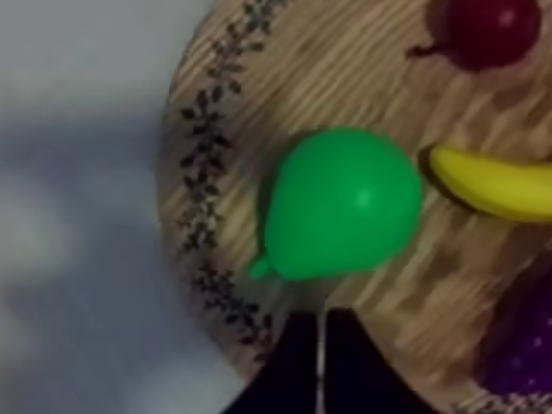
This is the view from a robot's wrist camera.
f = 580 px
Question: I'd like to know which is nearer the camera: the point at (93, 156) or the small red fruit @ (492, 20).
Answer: The small red fruit @ (492, 20)

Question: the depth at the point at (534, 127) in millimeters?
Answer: 313mm

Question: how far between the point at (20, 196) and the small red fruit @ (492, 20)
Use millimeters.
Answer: 276mm

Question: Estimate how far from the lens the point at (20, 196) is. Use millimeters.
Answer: 313mm

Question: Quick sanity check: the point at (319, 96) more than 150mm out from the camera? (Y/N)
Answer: Y

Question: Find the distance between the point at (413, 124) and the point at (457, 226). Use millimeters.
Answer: 63mm

